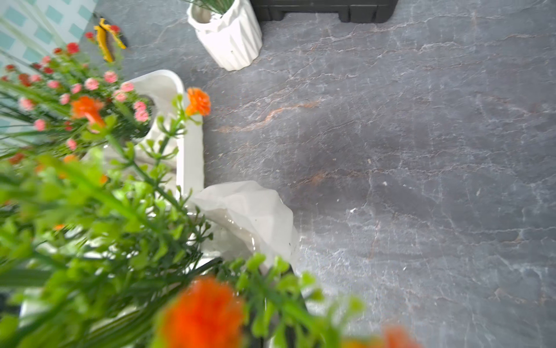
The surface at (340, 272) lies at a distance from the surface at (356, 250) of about 1.2 inches.
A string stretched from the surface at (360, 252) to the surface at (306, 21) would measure 12.9 inches.
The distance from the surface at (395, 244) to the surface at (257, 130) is 8.7 inches.
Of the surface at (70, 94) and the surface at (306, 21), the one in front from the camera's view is the surface at (70, 94).
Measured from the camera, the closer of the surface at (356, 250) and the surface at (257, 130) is the surface at (356, 250).
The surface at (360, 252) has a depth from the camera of 8.7 inches.
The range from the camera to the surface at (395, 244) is 8.4 inches.
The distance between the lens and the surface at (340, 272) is 8.8 inches.
